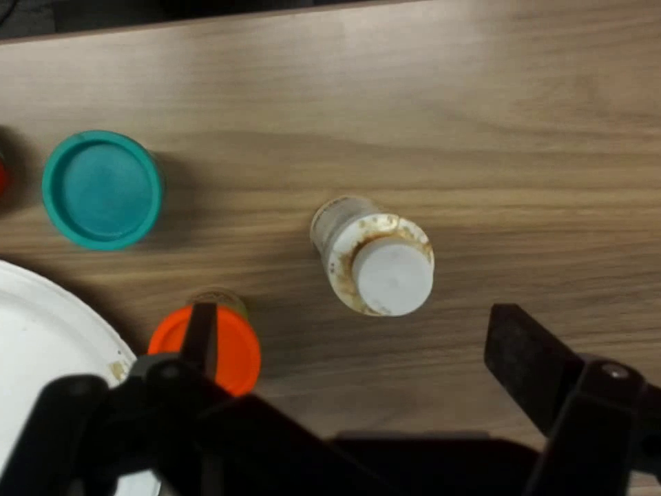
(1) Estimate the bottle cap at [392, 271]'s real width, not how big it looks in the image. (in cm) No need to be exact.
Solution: 3
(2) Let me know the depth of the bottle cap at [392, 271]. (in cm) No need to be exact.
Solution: 18
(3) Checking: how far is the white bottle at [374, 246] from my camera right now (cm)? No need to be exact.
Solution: 18
